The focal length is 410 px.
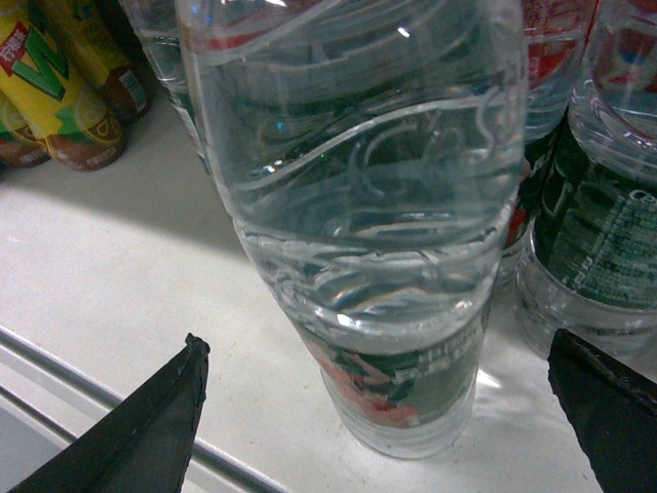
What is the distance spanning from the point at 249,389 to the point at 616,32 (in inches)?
8.13

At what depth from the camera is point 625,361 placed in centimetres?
19.0

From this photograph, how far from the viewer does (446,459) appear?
179mm

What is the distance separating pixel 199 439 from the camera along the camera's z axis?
204mm

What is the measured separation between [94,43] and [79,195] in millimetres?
132

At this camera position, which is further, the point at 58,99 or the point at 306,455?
the point at 58,99

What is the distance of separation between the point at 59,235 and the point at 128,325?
0.128 meters

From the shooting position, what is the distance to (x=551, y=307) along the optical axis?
0.555 feet

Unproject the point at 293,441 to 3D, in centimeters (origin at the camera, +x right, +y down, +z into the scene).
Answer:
(-2.1, 8.9, 19.6)

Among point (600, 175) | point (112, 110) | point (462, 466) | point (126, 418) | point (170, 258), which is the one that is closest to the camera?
point (126, 418)

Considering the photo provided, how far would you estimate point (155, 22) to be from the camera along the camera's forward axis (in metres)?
0.175

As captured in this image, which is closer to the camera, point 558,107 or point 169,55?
point 558,107

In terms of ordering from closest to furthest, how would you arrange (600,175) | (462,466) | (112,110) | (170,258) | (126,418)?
(126,418), (600,175), (462,466), (170,258), (112,110)

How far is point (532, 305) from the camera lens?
182 millimetres

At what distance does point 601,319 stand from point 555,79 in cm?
9.2

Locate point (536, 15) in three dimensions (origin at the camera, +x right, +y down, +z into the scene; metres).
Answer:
(0.054, -0.065, 0.110)

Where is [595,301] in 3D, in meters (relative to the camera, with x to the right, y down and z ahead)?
(0.095, 0.017, 0.149)

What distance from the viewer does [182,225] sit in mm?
309

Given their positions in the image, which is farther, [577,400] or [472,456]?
[472,456]

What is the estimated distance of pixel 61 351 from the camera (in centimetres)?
25.4

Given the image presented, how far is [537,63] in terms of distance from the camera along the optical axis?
0.117 meters
